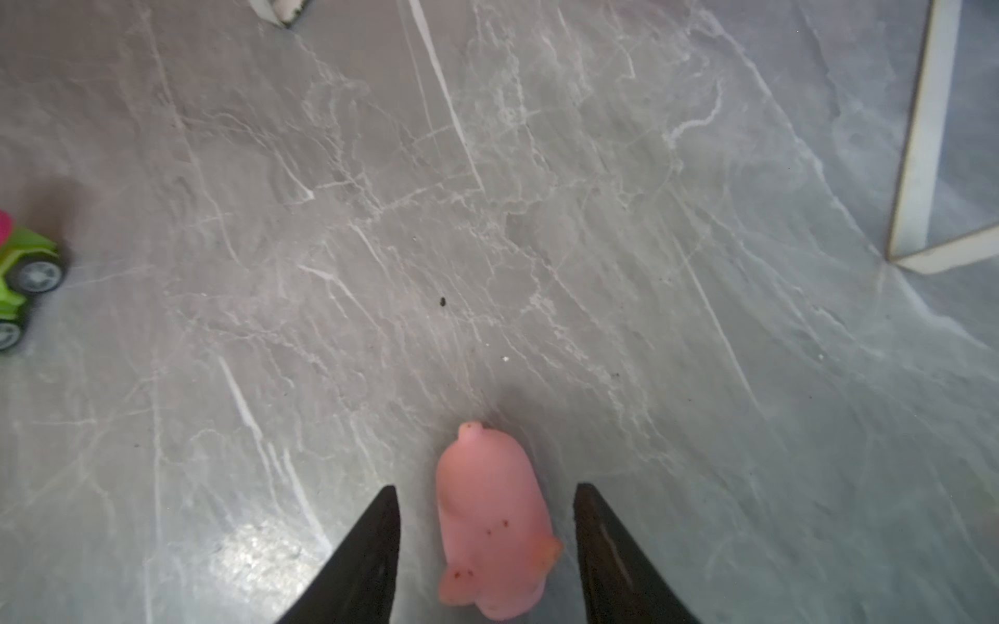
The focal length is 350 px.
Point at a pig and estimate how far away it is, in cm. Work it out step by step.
Pixel: (501, 544)
Opposite edges: (440, 522), (550, 519)
Span in pixels = sqrt((550 - 440)^2 + (522 - 519)^2) = 110 px
Actual span ≈ 3.0 cm
Distance from the camera = focal length * actual span / span in pixels = 350 * 3.0 / 110 = 9.5 cm
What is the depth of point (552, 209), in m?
0.14
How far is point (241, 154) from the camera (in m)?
0.15
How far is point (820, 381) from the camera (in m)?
0.13
